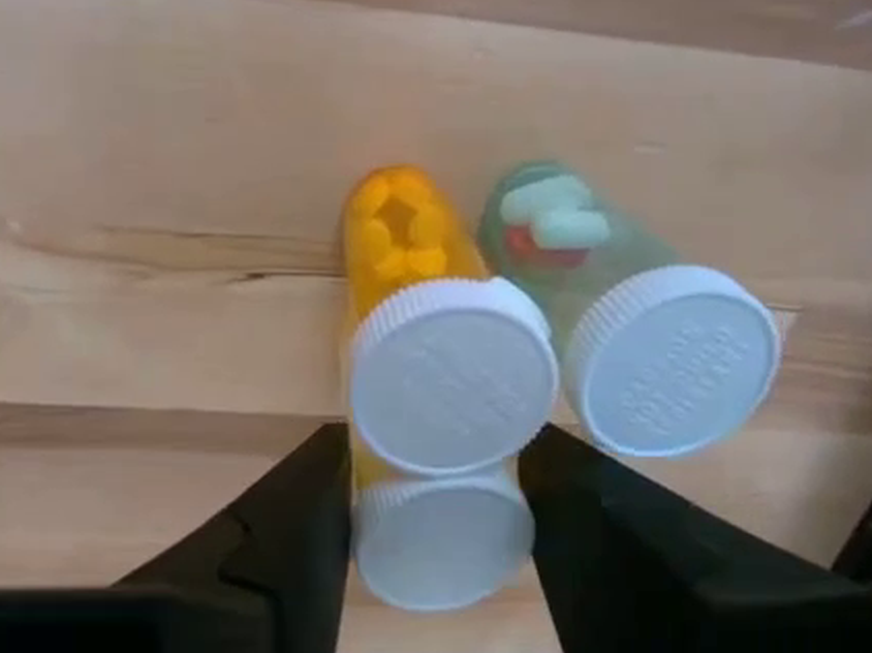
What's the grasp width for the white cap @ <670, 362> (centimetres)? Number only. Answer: 2.7
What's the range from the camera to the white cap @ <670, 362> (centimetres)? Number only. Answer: 8.6
